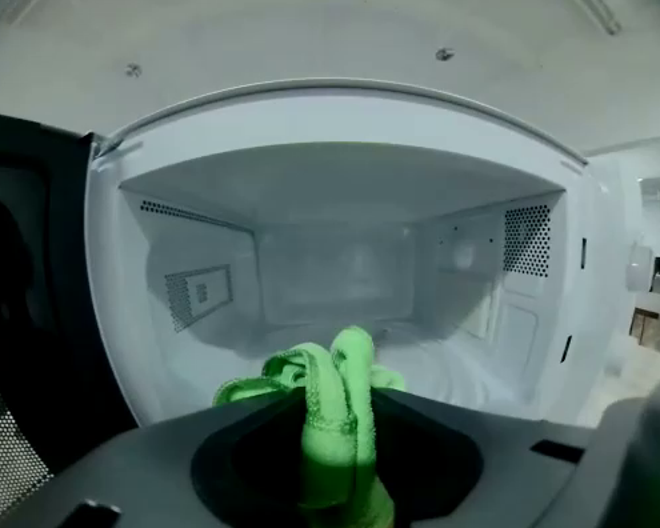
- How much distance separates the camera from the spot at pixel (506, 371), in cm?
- 14.8 cm
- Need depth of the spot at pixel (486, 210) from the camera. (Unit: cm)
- 19.3 cm
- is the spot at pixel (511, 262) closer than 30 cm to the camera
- yes
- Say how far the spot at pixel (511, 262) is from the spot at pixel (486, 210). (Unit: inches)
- 2.7 in
